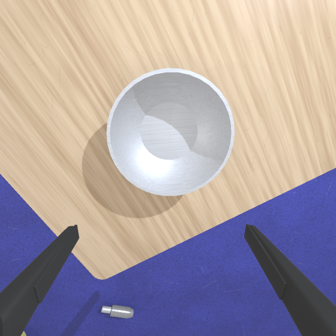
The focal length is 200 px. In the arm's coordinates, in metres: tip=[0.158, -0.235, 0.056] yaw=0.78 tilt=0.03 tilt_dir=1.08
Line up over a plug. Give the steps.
Plug: pixel (118, 311)
Going straight down, the gripper lands at: (159, 163)
Error right in the image: about -0.060 m
Error up in the image: about -0.220 m
Image right, in the arm's axes = (cos(yaw), sin(yaw)) = (cos(0.78), sin(0.78)) = (0.711, 0.703)
Image up, in the arm's axes = (-sin(yaw), cos(yaw)) = (-0.703, 0.711)
Move = error right * image right + error up * image up = -0.060 * (0.711, 0.703) + (-0.220) * (-0.703, 0.711) = (0.112, -0.199) m
New position = tip + move = (0.158, -0.235) + (0.112, -0.199) = (0.270, -0.434) m
Length of the move = sqrt(0.112^2 + (-0.199)^2) = 0.228 m
Lined up before the move (within 0.02 m)? 0.228 >= 0.02, so no
